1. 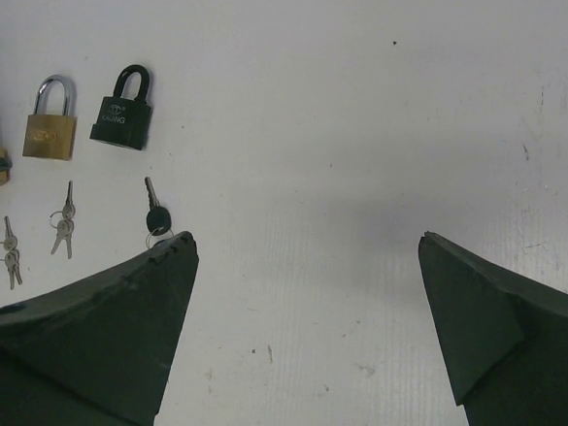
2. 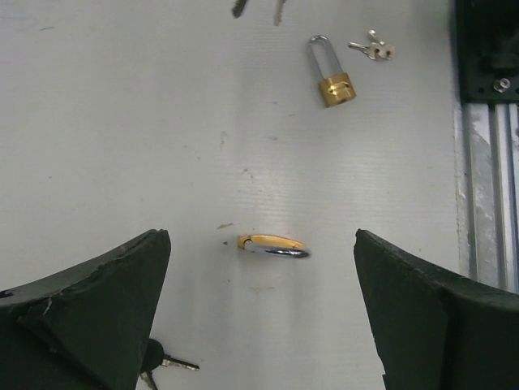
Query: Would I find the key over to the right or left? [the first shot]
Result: left
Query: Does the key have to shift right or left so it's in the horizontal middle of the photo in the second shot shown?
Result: left
